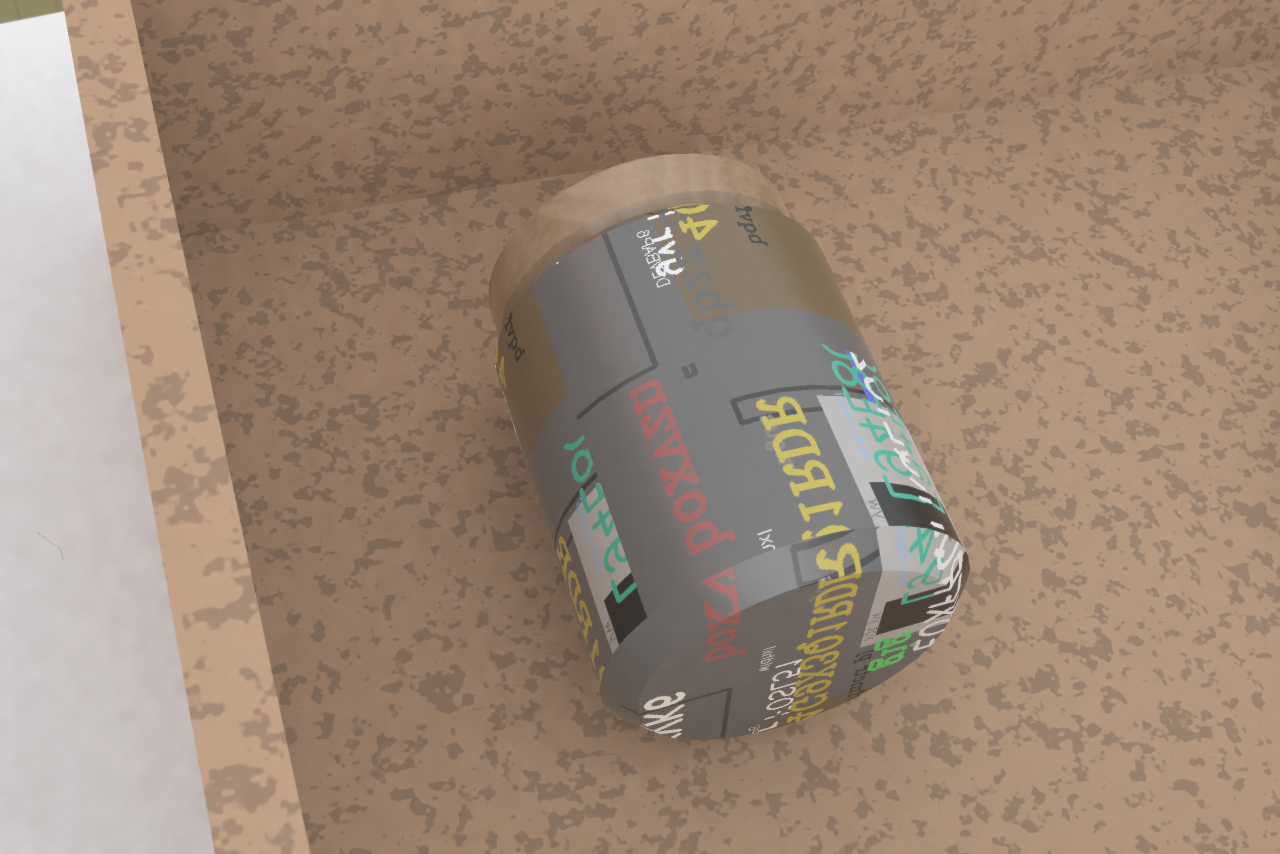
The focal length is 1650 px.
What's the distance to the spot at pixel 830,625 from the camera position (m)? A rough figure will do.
0.32 m.

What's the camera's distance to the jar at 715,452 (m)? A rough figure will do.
0.31 m.

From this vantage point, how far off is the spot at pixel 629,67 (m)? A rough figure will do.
0.43 m.

